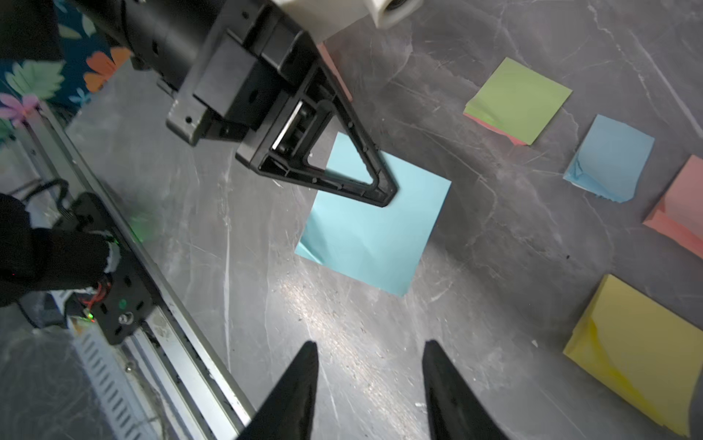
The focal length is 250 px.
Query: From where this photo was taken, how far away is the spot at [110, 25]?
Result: 11.9 centimetres.
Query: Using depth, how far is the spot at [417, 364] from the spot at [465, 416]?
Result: 19.3 centimetres.
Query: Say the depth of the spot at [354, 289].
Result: 25.8 centimetres.
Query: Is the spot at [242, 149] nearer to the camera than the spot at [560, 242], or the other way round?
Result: The spot at [242, 149].
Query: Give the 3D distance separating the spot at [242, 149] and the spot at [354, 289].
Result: 17.2 centimetres.
